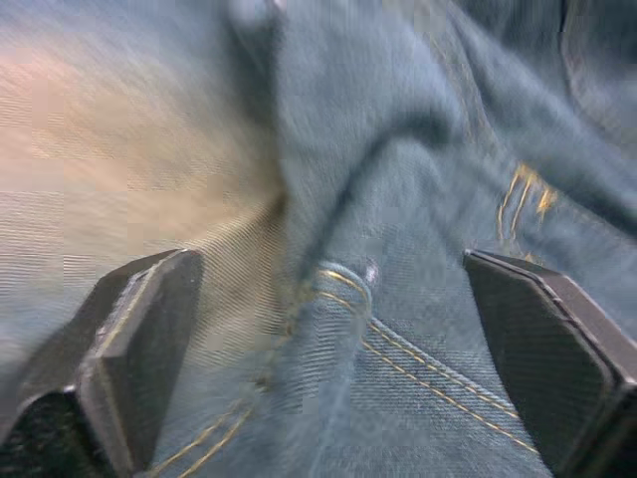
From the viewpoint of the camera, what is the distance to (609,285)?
0.192 m

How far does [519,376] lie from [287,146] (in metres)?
0.076

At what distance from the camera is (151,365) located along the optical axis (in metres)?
0.069

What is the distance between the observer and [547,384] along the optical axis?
6.9 cm

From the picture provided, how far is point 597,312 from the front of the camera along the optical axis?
0.066 m

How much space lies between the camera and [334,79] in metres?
0.109

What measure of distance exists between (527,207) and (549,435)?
0.160 m

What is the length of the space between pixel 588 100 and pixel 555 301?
232 mm

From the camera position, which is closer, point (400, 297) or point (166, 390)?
point (166, 390)

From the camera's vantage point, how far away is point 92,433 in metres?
0.057

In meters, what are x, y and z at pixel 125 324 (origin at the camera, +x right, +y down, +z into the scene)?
(-0.032, 0.015, 0.065)

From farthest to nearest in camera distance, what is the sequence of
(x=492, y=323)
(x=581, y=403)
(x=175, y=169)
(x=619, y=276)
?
(x=619, y=276), (x=175, y=169), (x=492, y=323), (x=581, y=403)

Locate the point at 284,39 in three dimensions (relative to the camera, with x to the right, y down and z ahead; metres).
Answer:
(-0.009, -0.051, 0.102)

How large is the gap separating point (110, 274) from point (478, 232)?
0.161 metres

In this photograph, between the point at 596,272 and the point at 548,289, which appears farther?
the point at 596,272

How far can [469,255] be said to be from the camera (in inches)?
3.95

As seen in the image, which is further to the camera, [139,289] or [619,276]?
[619,276]

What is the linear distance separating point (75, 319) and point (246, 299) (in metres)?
0.053

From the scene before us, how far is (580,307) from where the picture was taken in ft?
0.218

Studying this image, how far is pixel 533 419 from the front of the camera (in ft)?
0.237

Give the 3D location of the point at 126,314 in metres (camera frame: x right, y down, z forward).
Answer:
(-0.032, 0.013, 0.067)

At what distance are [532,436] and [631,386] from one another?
24 mm

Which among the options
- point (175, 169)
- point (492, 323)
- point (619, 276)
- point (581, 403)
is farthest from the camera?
point (619, 276)
